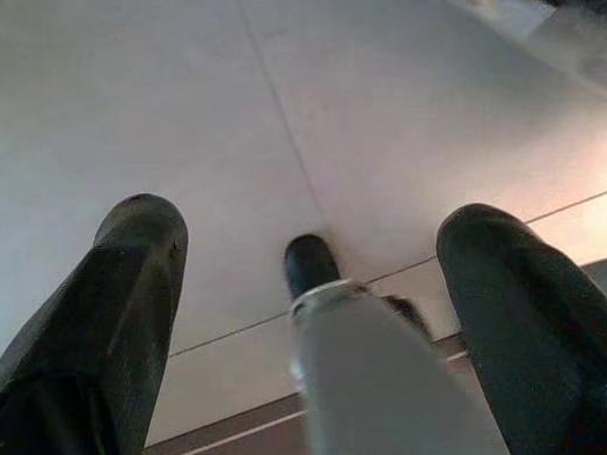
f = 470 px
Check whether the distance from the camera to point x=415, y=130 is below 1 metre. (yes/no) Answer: yes
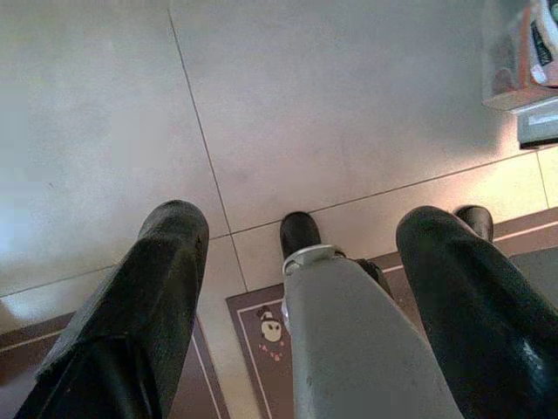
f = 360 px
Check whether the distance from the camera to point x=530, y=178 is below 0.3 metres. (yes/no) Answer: no
